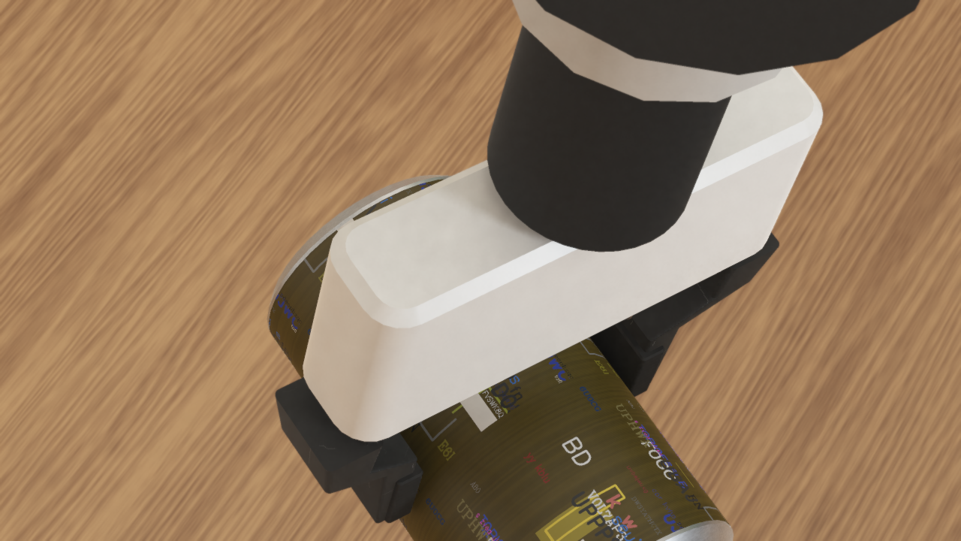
Query: How much farther from the camera is point 206,534 than point 714,118? Answer in cm. Round it. Return JSON.
Result: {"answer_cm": 111}
Query: Tell me the distance from the viewpoint to point 907,325. Answer in cm. Round it. Return JSON.
Result: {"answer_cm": 180}
Query: Depth estimate for point 499,255, please. Answer in cm. Round it. Return JSON.
Result: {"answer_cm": 61}
Query: Which is farther away in this picture, point 353,502 or point 375,479? Return JSON.
Result: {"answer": "point 353,502"}
Query: Along the viewing direction, how far away is point 700,167? Answer in cm. Round it. Return JSON.
Result: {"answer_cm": 60}
